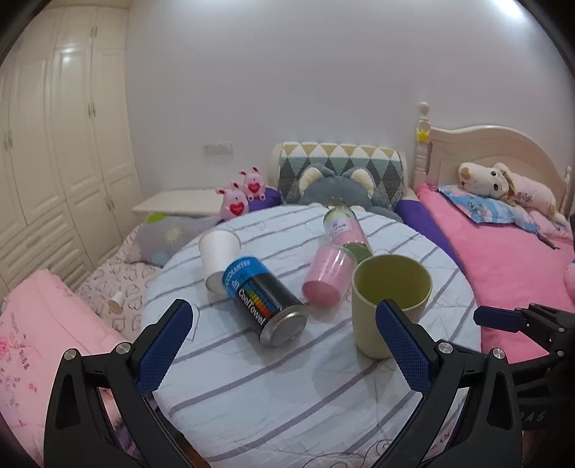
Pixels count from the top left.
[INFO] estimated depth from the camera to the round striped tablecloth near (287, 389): 7.4 inches.
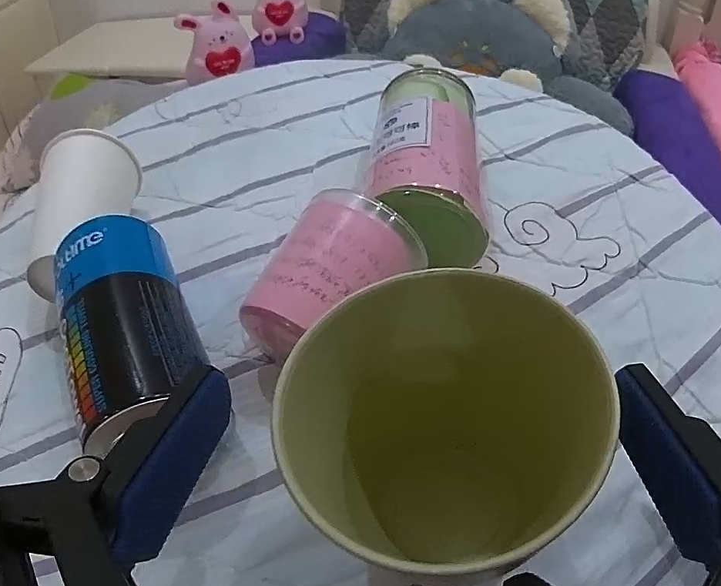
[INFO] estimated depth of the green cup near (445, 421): 6.3 inches.
